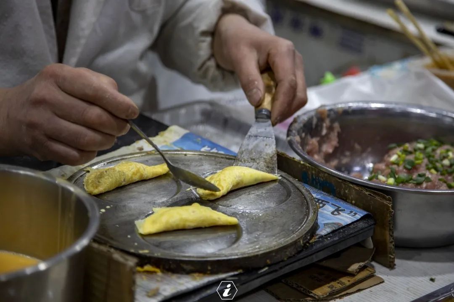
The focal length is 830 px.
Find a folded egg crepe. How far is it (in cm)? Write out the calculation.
Position in the image: (120, 176)
Endpoints: (83, 183), (166, 166)
Size in pixels = √((166 − 83)² + (183 − 166)²) = 85 px
Real size ≈ 8.9 cm
Depth = focal length × real size / size in pixels = 830 × 8.9 / 85 = 86.9 cm
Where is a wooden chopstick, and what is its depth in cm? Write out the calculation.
Position in the image: (413, 38)
Endpoints: (386, 9), (441, 67)
Size in pixels = √((441 − 386)² + (67 − 9)²) = 80 px
Real size ≈ 13.2 cm
Depth = focal length × real size / size in pixels = 830 × 13.2 / 80 = 136.9 cm
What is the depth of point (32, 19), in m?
0.994
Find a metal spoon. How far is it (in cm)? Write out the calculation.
Position in the image: (179, 170)
Endpoints: (128, 121), (219, 191)
Size in pixels = √((219 − 128)² + (191 − 121)²) = 115 px
Real size ≈ 12.1 cm
Depth = focal length × real size / size in pixels = 830 × 12.1 / 115 = 87.3 cm
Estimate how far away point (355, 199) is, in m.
0.899
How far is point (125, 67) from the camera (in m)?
1.163
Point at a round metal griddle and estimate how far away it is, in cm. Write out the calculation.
Position in the image: (206, 246)
Endpoints: (68, 180), (315, 227)
Size in pixels = √((315 − 68)² + (227 − 180)²) = 251 px
Real size ≈ 25.0 cm
Depth = focal length × real size / size in pixels = 830 × 25.0 / 251 = 82.7 cm
